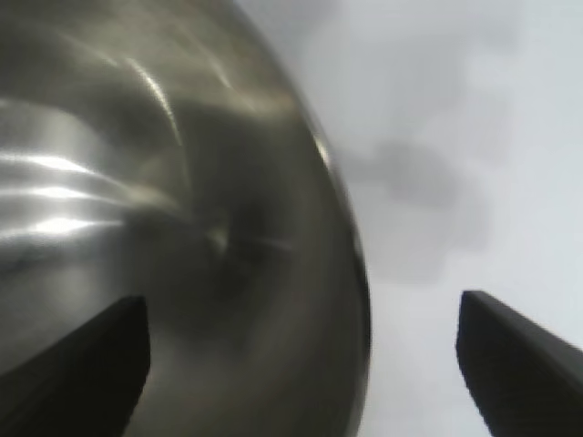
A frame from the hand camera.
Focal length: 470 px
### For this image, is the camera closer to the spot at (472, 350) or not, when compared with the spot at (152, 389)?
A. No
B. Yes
B. Yes

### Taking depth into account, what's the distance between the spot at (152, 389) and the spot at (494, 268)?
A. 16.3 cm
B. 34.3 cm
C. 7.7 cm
A. 16.3 cm

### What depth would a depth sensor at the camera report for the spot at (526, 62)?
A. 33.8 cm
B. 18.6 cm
B. 18.6 cm

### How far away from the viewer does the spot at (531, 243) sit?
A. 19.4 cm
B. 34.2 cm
A. 19.4 cm

